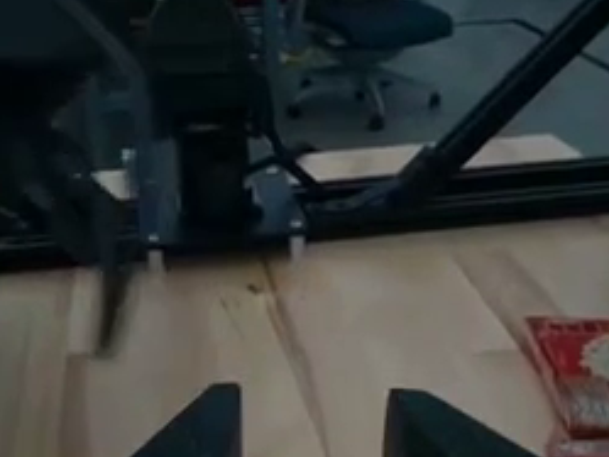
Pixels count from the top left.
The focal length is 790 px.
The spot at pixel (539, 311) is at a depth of 0.532 m.
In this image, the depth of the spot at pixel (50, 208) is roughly 0.364 m.
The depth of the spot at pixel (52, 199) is 0.363 m.
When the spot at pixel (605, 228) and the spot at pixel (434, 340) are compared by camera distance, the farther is the spot at pixel (605, 228).
